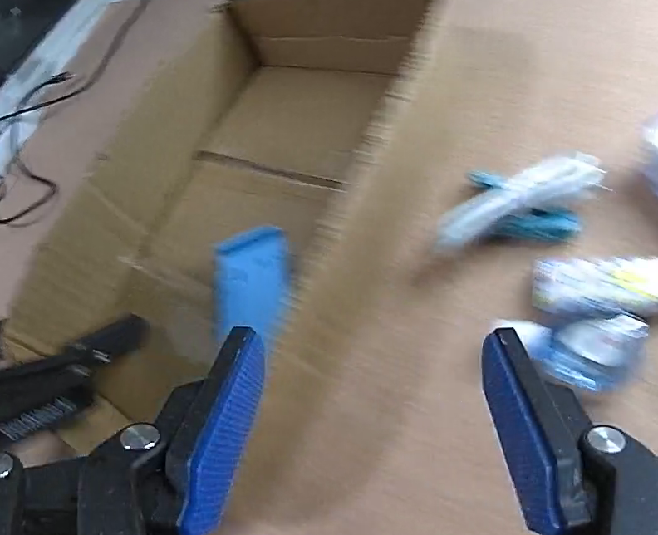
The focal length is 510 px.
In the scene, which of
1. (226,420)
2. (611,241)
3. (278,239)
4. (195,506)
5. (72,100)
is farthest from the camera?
(72,100)

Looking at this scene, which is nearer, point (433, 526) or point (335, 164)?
point (433, 526)

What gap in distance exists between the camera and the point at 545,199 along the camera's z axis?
7.78 inches

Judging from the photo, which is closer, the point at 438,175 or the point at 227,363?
the point at 227,363

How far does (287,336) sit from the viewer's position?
17.1 cm

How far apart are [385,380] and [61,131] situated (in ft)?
1.37

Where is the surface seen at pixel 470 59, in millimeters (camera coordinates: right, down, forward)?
(83, -122, 276)

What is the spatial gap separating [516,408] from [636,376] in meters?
0.12

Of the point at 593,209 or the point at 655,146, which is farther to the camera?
the point at 593,209

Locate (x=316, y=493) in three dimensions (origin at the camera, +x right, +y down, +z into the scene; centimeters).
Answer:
(-0.7, 9.7, 20.5)

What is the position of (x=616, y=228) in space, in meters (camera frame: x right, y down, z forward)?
(0.125, -0.014, 0.199)

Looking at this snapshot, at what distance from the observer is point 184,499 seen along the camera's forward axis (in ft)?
0.23

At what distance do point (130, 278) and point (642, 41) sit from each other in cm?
33.6

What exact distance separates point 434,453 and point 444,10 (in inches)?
7.61

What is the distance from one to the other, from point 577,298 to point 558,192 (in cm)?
4.5

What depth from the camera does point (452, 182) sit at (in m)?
0.24

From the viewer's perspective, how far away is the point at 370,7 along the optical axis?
9.97 inches

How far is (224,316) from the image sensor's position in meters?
0.25

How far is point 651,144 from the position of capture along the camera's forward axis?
0.18 m

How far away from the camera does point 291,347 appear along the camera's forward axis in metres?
0.18

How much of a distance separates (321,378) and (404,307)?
4.9 cm

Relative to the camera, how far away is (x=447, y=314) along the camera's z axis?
0.22 meters

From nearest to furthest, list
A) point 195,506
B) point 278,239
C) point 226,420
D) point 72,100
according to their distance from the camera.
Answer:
1. point 195,506
2. point 226,420
3. point 278,239
4. point 72,100
